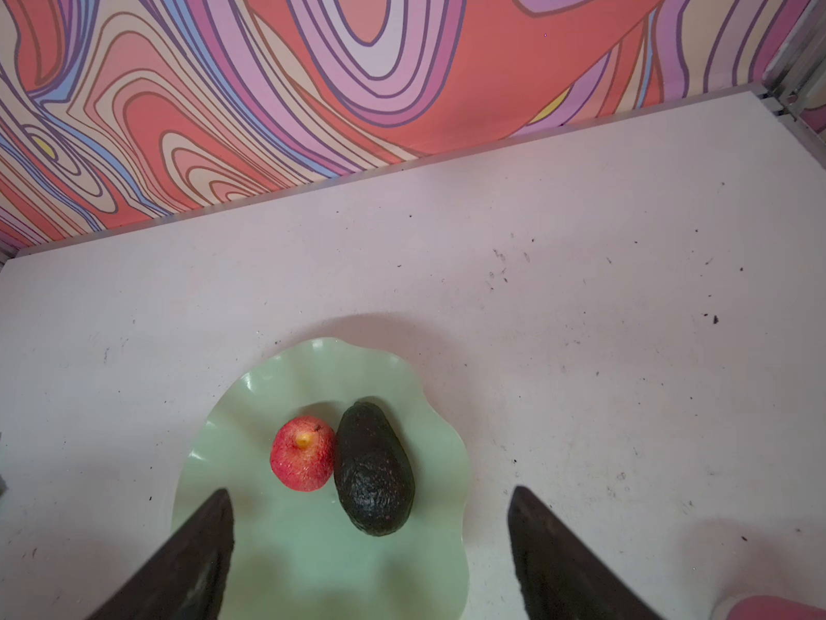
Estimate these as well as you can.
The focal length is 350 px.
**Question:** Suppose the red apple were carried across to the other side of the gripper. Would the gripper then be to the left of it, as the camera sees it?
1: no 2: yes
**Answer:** 2: yes

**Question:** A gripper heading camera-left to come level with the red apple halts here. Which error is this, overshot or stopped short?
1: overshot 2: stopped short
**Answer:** 2: stopped short

